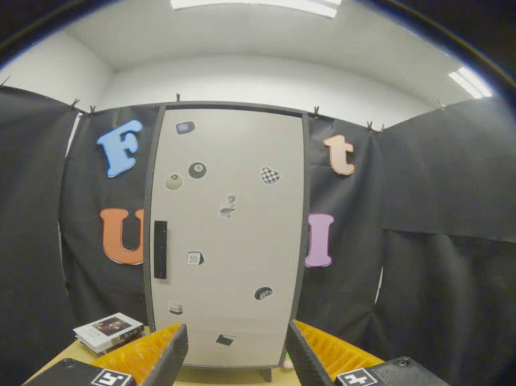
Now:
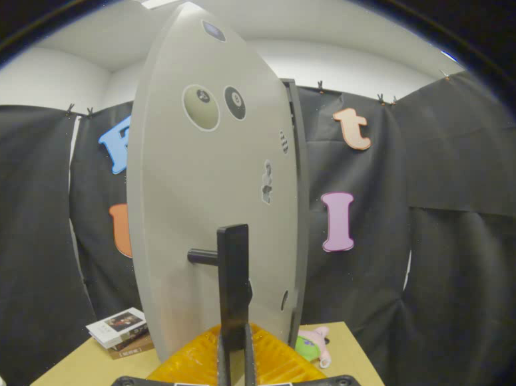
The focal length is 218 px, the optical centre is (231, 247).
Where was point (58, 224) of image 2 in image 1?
[48, 223]
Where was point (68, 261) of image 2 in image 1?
[53, 258]
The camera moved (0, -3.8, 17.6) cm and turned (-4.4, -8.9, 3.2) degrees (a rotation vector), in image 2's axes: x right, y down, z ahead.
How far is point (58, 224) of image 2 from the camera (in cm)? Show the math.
Same point in image 1: (48, 223)
Lens distortion: too large to triangulate
Estimated depth ≈ 84.7 cm
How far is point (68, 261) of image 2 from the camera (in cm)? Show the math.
Same point in image 1: (53, 258)
Lens distortion: too large to triangulate
Estimated depth ≈ 90.2 cm
